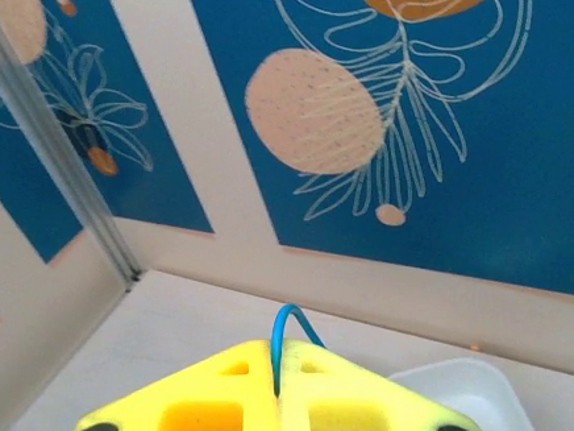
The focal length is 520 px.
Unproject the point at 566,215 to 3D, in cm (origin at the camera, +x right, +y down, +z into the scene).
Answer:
(28.3, -0.1, 53.1)

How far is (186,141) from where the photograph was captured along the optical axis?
2.397 feet

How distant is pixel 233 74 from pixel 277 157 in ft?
0.402

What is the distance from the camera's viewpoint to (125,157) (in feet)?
2.723

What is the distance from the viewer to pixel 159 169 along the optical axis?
0.805 metres

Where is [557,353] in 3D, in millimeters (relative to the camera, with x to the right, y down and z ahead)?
(339, 173, 669)

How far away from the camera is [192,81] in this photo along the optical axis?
0.646 meters

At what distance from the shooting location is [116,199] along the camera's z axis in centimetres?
93.1

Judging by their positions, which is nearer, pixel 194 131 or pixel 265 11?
pixel 265 11

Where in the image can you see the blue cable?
[278, 335]

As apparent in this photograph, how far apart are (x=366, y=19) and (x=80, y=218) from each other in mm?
691

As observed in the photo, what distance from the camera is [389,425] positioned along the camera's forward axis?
0.229ft

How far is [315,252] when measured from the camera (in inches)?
30.00

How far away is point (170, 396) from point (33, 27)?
0.791 meters

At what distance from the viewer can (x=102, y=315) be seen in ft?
3.381

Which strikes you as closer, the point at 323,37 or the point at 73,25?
the point at 323,37

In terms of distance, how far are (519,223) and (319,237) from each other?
26.9cm
